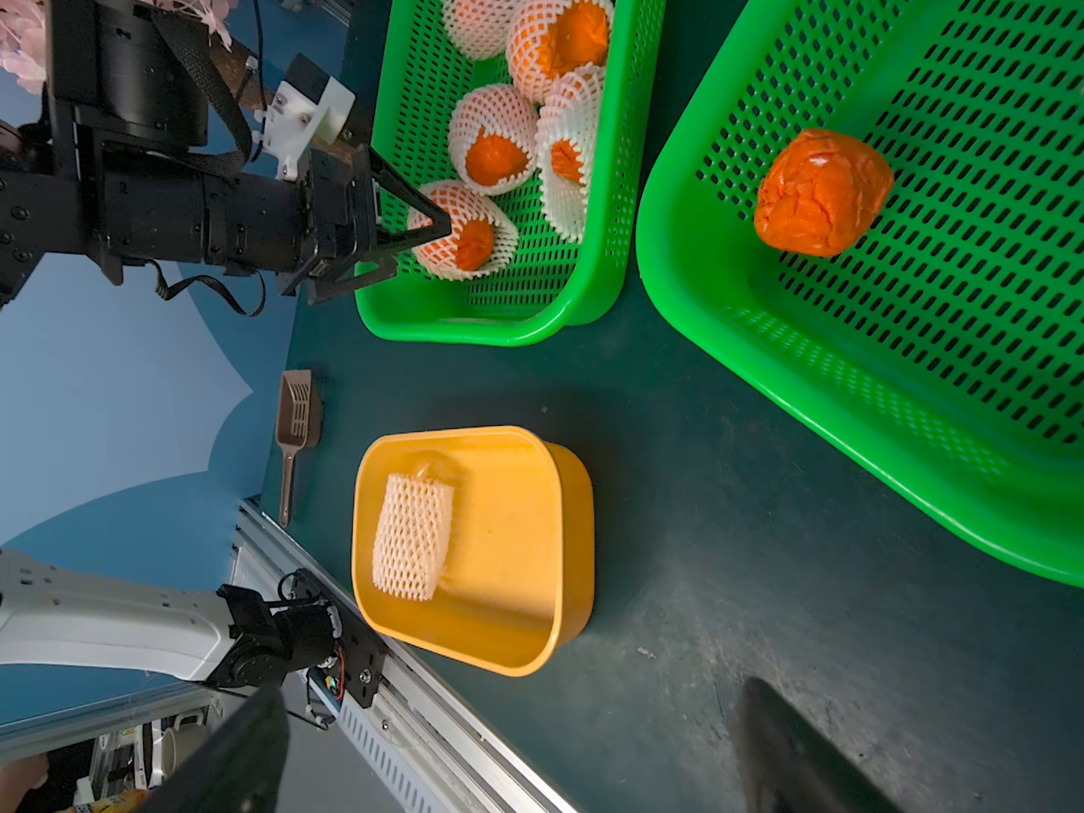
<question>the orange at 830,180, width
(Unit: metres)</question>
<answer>It measures about 0.057 metres.</answer>
